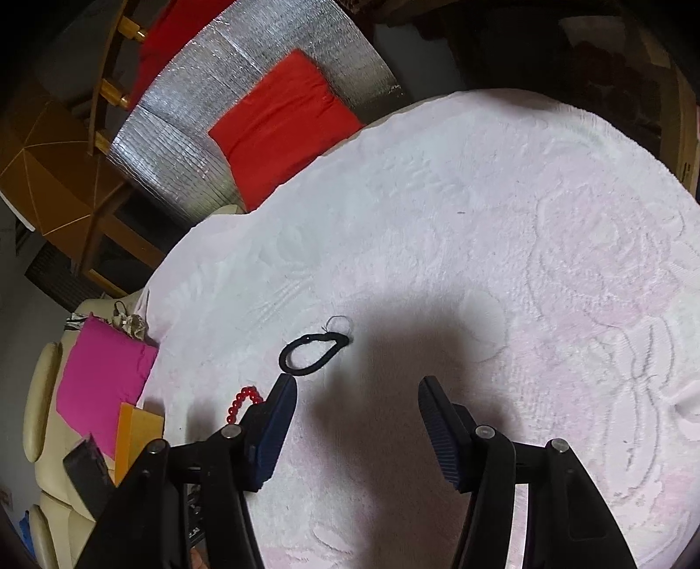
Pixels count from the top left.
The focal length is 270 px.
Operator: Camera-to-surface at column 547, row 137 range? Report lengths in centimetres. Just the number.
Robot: 18.3
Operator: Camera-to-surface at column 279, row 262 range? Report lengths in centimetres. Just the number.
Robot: 33.3
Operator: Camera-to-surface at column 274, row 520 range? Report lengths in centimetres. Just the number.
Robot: 15.7
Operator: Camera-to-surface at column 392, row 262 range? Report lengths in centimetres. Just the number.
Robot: 22.1
